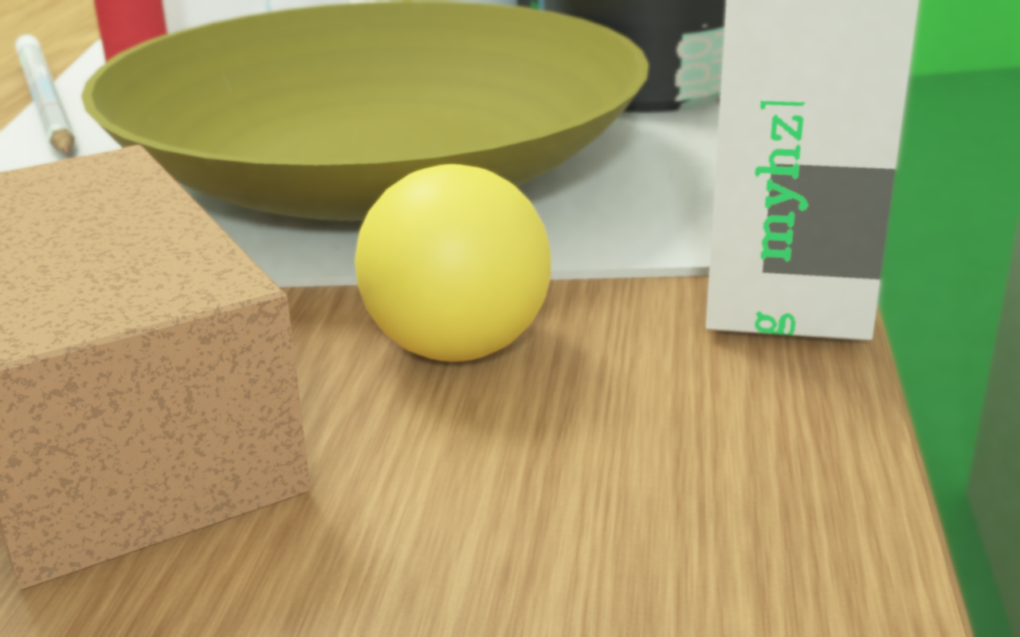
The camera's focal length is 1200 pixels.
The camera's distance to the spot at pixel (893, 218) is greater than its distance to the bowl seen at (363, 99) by 1808 millimeters.
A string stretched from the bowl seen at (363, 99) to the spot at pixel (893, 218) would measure 1965 millimeters.
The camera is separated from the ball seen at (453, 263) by 251 millimeters.
